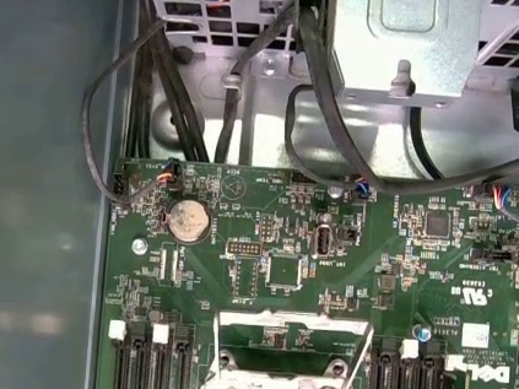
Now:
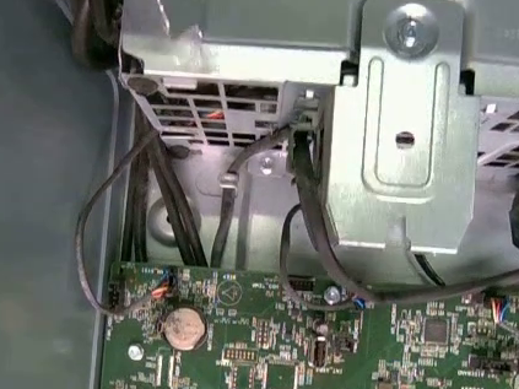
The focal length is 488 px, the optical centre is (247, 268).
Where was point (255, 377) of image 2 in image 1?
[259, 270]
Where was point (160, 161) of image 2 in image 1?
[164, 60]
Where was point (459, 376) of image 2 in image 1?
[461, 269]
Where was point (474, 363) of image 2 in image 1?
[475, 255]
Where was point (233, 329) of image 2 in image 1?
[237, 223]
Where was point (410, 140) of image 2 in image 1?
out of view
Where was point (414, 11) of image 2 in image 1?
out of view
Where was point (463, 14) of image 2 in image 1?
out of view
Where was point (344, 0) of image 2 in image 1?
out of view
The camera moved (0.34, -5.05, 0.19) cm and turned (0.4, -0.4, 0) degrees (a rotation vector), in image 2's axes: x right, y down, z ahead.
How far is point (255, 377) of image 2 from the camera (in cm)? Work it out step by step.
In image 1: (259, 270)
Lens distortion: small
With the camera's turn undone = (259, 270) rotated by (-0.4, 0.4, 0) degrees = (262, 273)
Parallax in y = 273 − 377 = -104 px
Pixels from centre = 273 − 268 = 5 px
Depth = (focal length × move down − pixels from centre × move ahead) / parallax = (488 × (-5.05) − 5 × 0.19) / (-104) = (-2464.4 − 0.95) / (-104) = -2465.35 / (-104) = 23.7 cm
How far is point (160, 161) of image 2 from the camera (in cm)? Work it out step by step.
In image 1: (164, 60)
Lens distortion: small
With the camera's turn undone = (164, 60) rotated by (-0.4, 0.4, 0) degrees = (168, 64)
Parallax in y = 64 − 161 = -97 px
Pixels from centre = 64 − 268 = -204 px
Depth = (focal length × move down − pixels from centre × move ahead) / parallax = (488 × (-5.05) − (-204) × 0.19) / (-97) = (-2464.4 − (-38.76)) / (-97) = -2425.64 / (-97) = 25.0 cm
